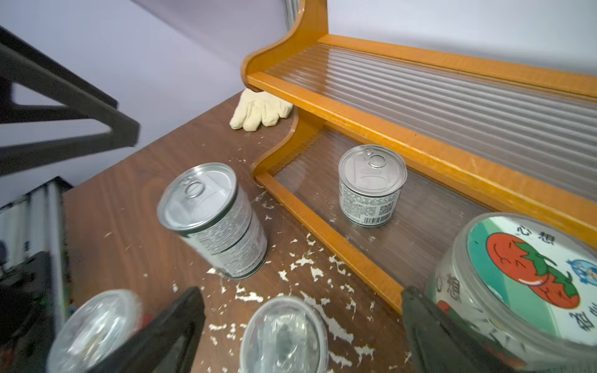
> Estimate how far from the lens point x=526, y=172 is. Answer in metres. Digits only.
0.119
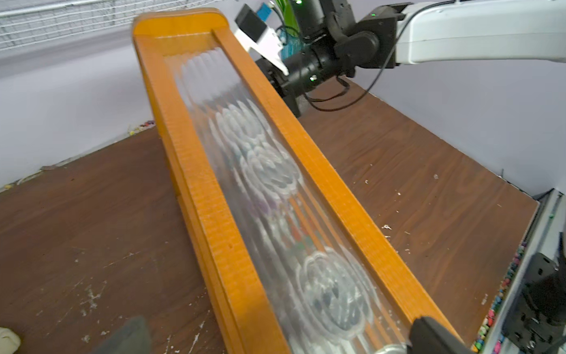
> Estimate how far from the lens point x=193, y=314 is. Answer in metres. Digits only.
0.397
